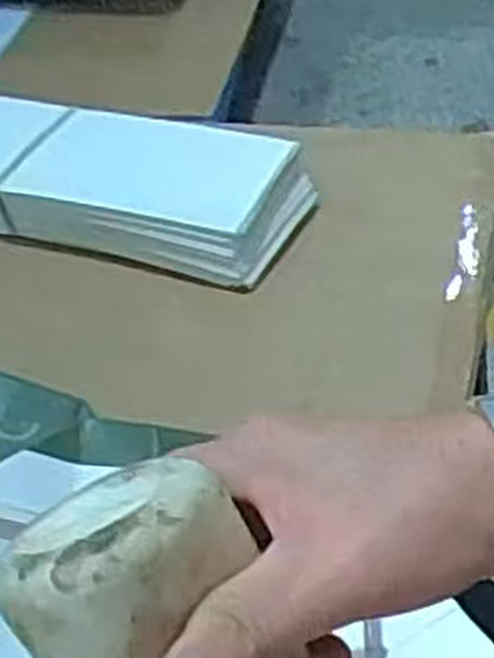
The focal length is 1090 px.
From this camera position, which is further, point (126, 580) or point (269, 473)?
point (269, 473)

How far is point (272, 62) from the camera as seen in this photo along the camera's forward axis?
2.102m

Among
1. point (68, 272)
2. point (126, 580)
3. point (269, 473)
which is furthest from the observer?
point (68, 272)

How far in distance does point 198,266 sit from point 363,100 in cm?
155.0

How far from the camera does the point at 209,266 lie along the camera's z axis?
614mm

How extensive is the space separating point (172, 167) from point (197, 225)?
55mm

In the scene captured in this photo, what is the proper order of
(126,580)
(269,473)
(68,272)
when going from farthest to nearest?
(68,272) > (269,473) > (126,580)

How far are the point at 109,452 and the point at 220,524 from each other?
169 millimetres

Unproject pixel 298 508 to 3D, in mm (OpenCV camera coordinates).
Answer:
(14, 49, 292)

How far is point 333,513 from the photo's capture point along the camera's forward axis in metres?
0.284

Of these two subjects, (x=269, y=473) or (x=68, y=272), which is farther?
(x=68, y=272)

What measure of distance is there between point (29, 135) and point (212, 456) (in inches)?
16.18

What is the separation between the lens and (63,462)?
42.6 cm

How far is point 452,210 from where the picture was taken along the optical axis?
681 mm

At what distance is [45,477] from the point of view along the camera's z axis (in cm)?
41.9

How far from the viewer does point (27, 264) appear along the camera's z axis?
66.0 cm

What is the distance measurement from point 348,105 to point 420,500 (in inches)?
73.56

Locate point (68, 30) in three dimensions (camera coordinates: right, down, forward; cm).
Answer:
(-31.1, -52.5, 202.7)

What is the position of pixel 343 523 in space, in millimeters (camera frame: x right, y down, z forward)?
(25, 51, 281)

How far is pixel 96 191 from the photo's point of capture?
63.0 cm

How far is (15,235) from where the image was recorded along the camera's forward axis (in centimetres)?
66.8

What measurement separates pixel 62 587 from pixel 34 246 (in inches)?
16.85
